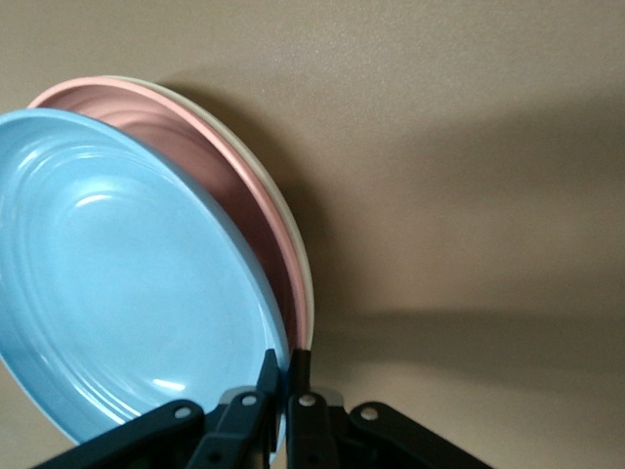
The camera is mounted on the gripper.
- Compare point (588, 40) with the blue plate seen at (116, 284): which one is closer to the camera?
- Point (588, 40).
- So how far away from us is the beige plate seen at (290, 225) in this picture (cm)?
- Approx. 15.4 cm.
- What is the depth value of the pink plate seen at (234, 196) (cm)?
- Approx. 17.6 cm.
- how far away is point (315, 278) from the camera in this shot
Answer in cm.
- Approx. 19.1 cm.
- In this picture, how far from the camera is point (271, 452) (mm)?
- Approx. 132 mm.
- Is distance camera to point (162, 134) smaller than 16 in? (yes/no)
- Yes.
